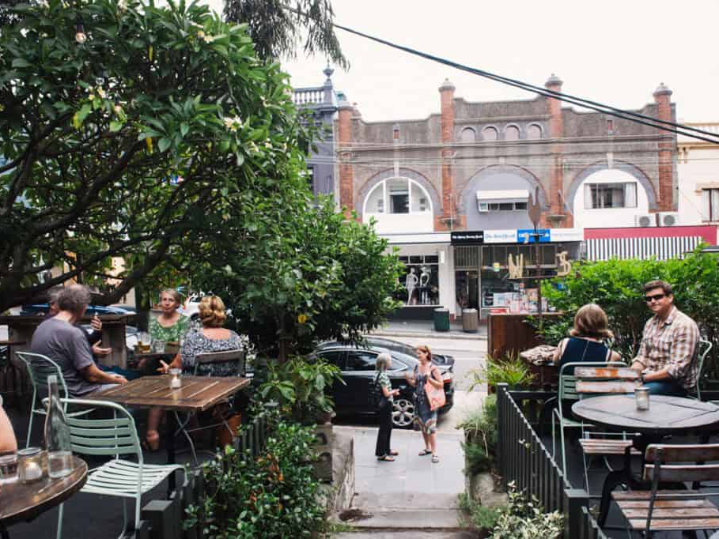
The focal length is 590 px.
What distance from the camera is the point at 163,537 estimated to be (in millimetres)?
2644

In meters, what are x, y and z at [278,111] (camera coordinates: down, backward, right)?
(-1.45, -5.42, -0.75)

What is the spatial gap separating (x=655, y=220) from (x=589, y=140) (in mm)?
4498

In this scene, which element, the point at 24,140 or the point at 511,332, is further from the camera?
the point at 511,332

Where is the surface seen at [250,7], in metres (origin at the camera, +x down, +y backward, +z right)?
(-4.51, -10.16, -1.88)

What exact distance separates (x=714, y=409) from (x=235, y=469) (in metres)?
3.21

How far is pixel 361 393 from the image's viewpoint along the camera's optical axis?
34.4 feet

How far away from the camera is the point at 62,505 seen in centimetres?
356

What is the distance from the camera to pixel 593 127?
26.0m

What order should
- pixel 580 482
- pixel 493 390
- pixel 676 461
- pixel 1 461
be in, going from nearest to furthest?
pixel 1 461, pixel 676 461, pixel 580 482, pixel 493 390

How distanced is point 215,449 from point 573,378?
10.3 ft

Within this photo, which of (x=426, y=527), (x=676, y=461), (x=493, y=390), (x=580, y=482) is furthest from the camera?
(x=493, y=390)

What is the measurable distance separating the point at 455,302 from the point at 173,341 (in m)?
21.3

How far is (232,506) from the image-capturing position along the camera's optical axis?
366cm

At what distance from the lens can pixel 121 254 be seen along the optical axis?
8070 millimetres

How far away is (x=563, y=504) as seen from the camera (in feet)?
10.3

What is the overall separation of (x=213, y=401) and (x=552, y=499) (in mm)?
2224

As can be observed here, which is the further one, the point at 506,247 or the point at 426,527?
the point at 506,247

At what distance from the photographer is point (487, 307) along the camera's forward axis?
26530 mm

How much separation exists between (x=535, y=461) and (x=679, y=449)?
1076mm

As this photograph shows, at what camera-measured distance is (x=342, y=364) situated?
35.0 ft

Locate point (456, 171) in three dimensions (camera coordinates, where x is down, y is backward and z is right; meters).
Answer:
(-4.41, -26.55, 4.40)
